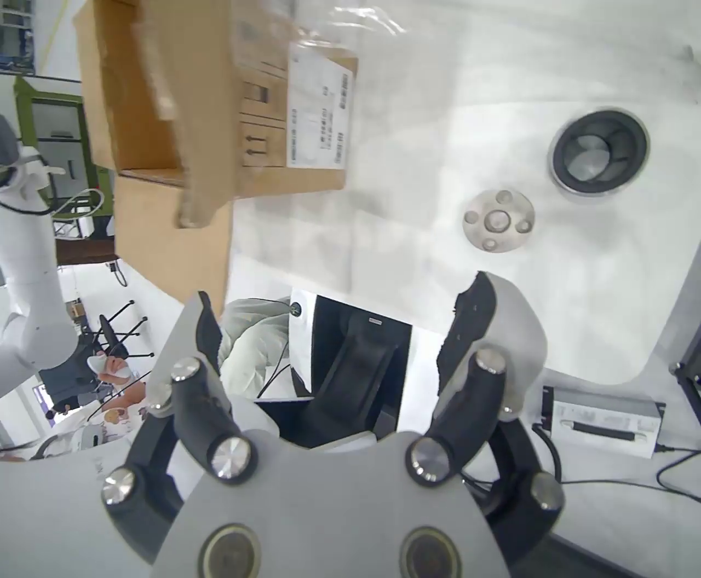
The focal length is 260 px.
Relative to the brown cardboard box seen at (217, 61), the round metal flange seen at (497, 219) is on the right in the image.
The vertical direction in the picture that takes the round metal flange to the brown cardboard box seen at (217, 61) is up.
